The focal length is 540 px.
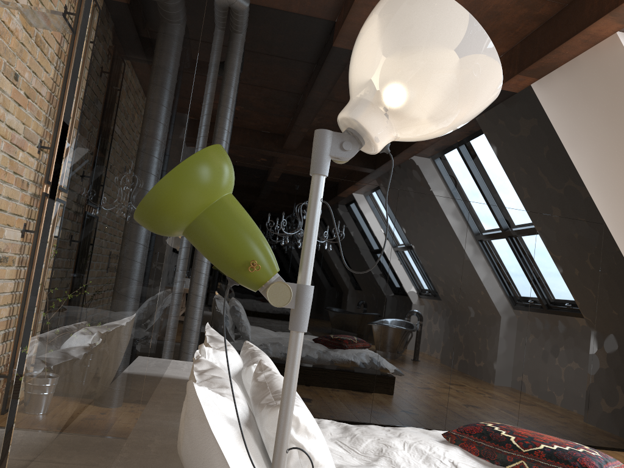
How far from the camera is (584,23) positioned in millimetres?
3719

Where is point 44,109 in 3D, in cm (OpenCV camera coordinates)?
(-173, -80, 350)

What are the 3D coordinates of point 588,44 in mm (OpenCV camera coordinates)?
(1998, -1369, 3899)

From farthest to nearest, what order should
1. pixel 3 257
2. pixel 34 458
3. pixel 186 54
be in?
pixel 3 257 → pixel 186 54 → pixel 34 458

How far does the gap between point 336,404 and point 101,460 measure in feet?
10.8

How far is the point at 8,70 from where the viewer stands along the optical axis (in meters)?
2.90

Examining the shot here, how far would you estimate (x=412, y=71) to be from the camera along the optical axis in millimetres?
821

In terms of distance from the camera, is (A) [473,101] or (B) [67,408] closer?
(A) [473,101]

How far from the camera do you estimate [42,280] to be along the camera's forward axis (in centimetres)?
69

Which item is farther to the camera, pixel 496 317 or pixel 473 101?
pixel 496 317

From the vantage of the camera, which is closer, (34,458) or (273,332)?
(34,458)

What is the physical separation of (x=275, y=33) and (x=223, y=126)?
101 centimetres

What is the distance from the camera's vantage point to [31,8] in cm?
229

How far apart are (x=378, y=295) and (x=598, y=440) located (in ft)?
7.87

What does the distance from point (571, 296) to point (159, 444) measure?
420 cm

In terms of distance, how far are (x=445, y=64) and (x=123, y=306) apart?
0.94 meters

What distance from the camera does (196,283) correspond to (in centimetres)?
410

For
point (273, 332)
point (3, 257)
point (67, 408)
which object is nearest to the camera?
point (67, 408)

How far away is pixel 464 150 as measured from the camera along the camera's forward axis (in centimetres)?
480

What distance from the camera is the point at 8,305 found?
3401 millimetres

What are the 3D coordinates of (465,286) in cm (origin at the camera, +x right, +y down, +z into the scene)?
(134, 46, 471)

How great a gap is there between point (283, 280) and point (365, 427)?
6.83 feet

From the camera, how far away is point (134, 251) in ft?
4.48
